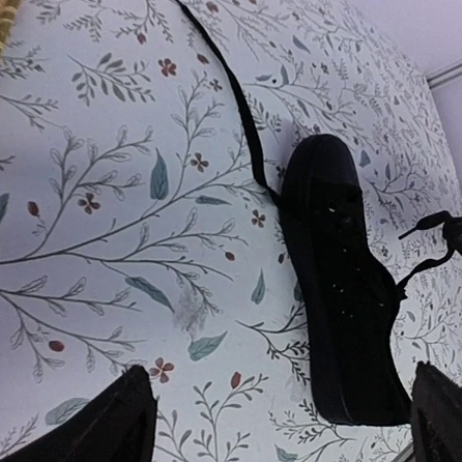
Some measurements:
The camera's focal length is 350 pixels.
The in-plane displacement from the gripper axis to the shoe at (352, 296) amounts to 5 centimeters right and 8 centimeters down.
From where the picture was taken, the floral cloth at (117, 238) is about 19 centimeters away.
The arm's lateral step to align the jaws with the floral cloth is 9 centimeters left.
